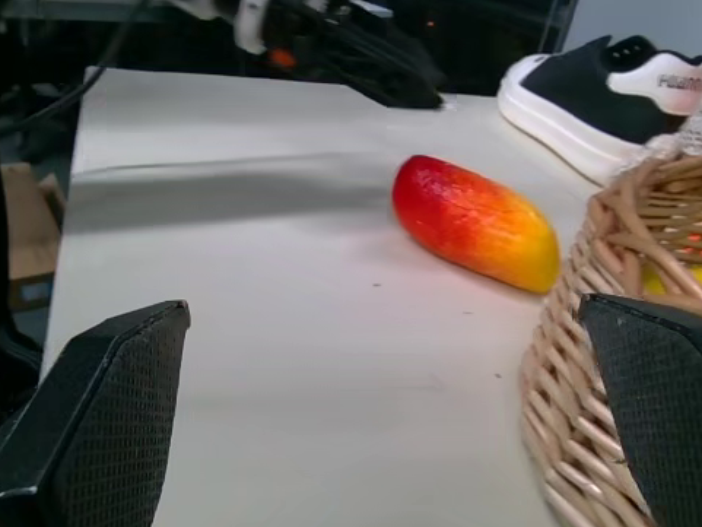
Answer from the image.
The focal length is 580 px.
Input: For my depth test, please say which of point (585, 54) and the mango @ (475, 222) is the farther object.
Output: point (585, 54)
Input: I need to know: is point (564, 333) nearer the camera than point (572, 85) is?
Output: yes
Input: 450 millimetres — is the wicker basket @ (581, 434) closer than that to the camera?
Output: yes
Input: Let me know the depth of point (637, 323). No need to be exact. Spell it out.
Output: eighty-six millimetres
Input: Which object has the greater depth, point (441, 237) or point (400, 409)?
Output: point (441, 237)
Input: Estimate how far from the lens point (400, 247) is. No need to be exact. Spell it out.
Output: three hundred fifty-eight millimetres
